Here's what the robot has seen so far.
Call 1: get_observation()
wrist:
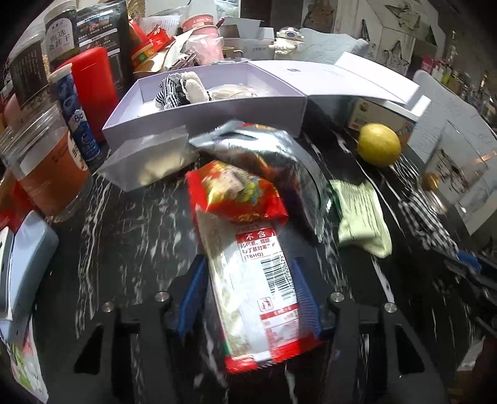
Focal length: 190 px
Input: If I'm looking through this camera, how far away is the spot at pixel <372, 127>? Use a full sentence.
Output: Seen from the camera, the spot at pixel <372, 127> lies at a depth of 6.9 inches.
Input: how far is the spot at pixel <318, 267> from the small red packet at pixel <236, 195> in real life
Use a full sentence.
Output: The actual distance between the small red packet at pixel <236, 195> and the spot at pixel <318, 267> is close to 3.2 inches.
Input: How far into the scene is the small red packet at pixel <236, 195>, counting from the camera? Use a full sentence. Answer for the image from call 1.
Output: The small red packet at pixel <236, 195> has a depth from the camera of 4.2 inches.
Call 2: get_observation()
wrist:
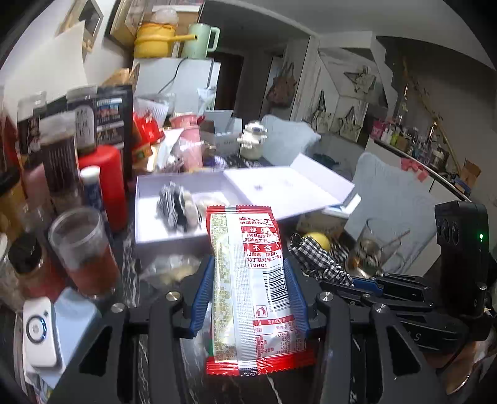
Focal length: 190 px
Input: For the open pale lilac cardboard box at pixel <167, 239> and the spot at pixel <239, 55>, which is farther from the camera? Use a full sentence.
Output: Of the open pale lilac cardboard box at pixel <167, 239> and the spot at pixel <239, 55>, the camera is farther from the spot at pixel <239, 55>.
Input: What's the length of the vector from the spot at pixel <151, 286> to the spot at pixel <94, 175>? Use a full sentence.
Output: In the real scene, the spot at pixel <151, 286> and the spot at pixel <94, 175> are separated by 7.2 inches, point to point.
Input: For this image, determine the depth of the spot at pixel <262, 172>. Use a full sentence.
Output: The range from the camera to the spot at pixel <262, 172> is 20.2 inches.
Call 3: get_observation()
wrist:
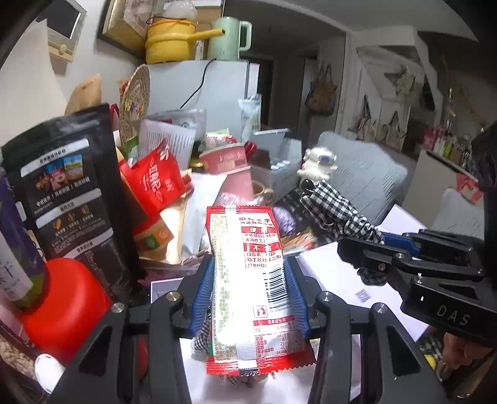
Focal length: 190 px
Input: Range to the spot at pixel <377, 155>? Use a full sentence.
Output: The spot at pixel <377, 155> is at a depth of 20.6 inches.
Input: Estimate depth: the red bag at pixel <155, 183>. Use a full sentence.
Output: From the look of it, the red bag at pixel <155, 183> is 12.3 inches from the camera.
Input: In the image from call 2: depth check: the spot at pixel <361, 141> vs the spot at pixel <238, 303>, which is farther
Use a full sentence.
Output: Comparing how far the spot at pixel <361, 141> and the spot at pixel <238, 303> are from the camera, the farther is the spot at pixel <361, 141>.
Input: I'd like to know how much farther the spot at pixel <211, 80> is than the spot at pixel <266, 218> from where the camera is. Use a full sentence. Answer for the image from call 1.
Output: Subtracting the depth of the spot at pixel <266, 218> from that of the spot at pixel <211, 80> gives 7.3 inches.
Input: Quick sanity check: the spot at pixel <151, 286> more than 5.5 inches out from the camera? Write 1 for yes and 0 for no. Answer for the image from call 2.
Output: 1
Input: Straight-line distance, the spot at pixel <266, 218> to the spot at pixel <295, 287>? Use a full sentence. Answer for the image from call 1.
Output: Between the spot at pixel <266, 218> and the spot at pixel <295, 287>, the distance is 1.9 inches.
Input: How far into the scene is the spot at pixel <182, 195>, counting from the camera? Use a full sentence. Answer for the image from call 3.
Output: The spot at pixel <182, 195> is at a depth of 12.4 inches.
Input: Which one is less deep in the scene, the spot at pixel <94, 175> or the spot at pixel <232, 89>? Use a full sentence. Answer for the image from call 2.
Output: For the spot at pixel <94, 175> versus the spot at pixel <232, 89>, closer to the camera is the spot at pixel <94, 175>.
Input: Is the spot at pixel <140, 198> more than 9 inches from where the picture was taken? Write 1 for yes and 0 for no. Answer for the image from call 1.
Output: 0
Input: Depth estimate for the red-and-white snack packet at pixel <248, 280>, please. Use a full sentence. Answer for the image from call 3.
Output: Measured from the camera, the red-and-white snack packet at pixel <248, 280> is 4.4 inches away.
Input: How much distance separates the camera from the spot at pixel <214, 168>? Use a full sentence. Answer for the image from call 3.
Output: In camera coordinates, the spot at pixel <214, 168> has a depth of 12.4 inches.
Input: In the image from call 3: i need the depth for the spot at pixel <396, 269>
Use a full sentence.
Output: The estimated depth of the spot at pixel <396, 269> from the camera is 3.1 inches.
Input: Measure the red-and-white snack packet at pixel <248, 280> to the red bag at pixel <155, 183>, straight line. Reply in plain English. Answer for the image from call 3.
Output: Straight-line distance, the red-and-white snack packet at pixel <248, 280> to the red bag at pixel <155, 183>: 10.9 inches.
